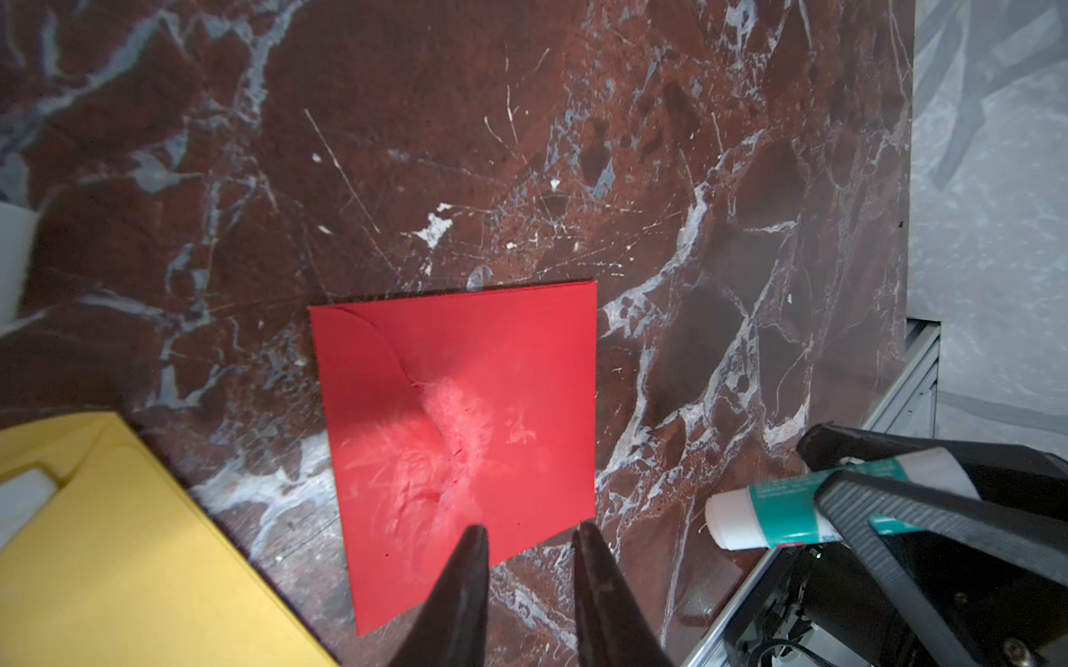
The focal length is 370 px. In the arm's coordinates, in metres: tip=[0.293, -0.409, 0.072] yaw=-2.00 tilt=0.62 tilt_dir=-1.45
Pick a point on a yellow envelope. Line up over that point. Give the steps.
Yellow envelope: at (128, 585)
Where the gripper would land: (454, 452)
Error right in the picture ≈ -0.091 m
Error up in the picture ≈ -0.013 m
Picture right, in the arm's axes = (cos(yaw), sin(yaw)) = (cos(-2.00), sin(-2.00)) = (-0.416, -0.909)
Picture up, in the arm's axes = (-sin(yaw), cos(yaw)) = (0.909, -0.416)
Move = error right × picture right + error up × picture up = -0.091 × (-0.416, -0.909) + (-0.013) × (0.909, -0.416) = (0.026, 0.088) m
Target = tip + move = (0.293, -0.409) + (0.026, 0.088) = (0.319, -0.321) m
Distance to move = √(0.026² + 0.088²) = 0.092 m
Lined up to begin with (within 0.02 m)? 0.092 ≥ 0.02, so no
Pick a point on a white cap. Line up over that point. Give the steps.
White cap: at (736, 531)
Where the gripper would land: (454, 452)
Error right in the picture ≈ 0.102 m
Error up in the picture ≈ -0.037 m
Picture right, in the arm's axes = (cos(yaw), sin(yaw)) = (cos(-2.00), sin(-2.00)) = (-0.416, -0.909)
Picture up, in the arm's axes = (-sin(yaw), cos(yaw)) = (0.909, -0.416)
Move = error right × picture right + error up × picture up = 0.102 × (-0.416, -0.909) + (-0.037) × (0.909, -0.416) = (-0.076, -0.077) m
Target = tip + move = (0.293, -0.409) + (-0.076, -0.077) = (0.217, -0.486) m
Distance to move = √((-0.076)² + (-0.077)²) = 0.108 m
Lined up to begin with (within 0.02 m)? 0.108 ≥ 0.02, so no
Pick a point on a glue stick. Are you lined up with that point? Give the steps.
Glue stick: at (765, 515)
Where the gripper would land: (454, 452)
Error right in the picture ≈ 0.107 m
Error up in the picture ≈ -0.027 m
Picture right, in the arm's axes = (cos(yaw), sin(yaw)) = (cos(-2.00), sin(-2.00)) = (-0.416, -0.909)
Picture up, in the arm's axes = (-sin(yaw), cos(yaw)) = (0.909, -0.416)
Move = error right × picture right + error up × picture up = 0.107 × (-0.416, -0.909) + (-0.027) × (0.909, -0.416) = (-0.069, -0.086) m
Target = tip + move = (0.293, -0.409) + (-0.069, -0.086) = (0.224, -0.495) m
Distance to move = √((-0.069)² + (-0.086)²) = 0.110 m
Lined up (within 0.02 m)? 0.110 ≥ 0.02, so no
